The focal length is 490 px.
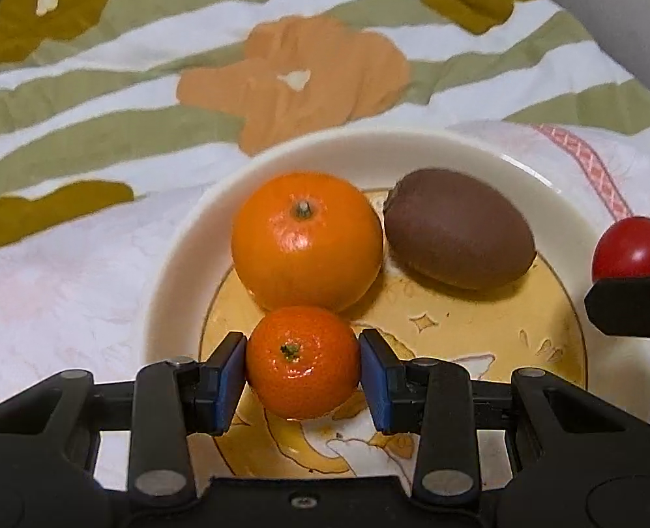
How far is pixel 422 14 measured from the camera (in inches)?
23.76

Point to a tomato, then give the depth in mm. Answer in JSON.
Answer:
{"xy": [633, 248], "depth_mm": 129}

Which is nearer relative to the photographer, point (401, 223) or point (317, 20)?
point (401, 223)

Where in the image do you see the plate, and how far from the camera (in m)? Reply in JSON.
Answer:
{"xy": [177, 276], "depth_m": 0.183}

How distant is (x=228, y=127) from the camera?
507 mm

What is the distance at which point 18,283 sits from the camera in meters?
0.210

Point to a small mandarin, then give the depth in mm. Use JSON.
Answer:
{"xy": [302, 362], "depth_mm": 133}

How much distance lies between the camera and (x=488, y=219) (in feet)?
0.604

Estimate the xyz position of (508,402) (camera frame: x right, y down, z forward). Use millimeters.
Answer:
(40, 30, 97)

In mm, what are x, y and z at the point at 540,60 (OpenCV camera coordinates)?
(274, -250, 530)

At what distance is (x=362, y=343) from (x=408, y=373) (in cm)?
2.8

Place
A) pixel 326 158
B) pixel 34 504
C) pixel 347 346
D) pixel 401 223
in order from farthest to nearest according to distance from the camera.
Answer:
pixel 326 158, pixel 401 223, pixel 347 346, pixel 34 504

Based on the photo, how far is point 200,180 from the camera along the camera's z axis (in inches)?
18.61

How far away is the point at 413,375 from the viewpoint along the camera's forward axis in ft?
0.369

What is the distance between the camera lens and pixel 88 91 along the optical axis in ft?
1.765

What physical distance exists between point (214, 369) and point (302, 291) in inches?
2.60

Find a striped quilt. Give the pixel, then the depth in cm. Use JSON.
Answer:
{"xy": [157, 55], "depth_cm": 57.3}

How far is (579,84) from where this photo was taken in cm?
50.0

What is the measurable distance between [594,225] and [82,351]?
0.231 m

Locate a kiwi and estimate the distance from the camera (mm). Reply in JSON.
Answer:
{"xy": [458, 227], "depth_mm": 183}

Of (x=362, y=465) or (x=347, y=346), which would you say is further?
(x=362, y=465)

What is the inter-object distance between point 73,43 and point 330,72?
1.246 ft
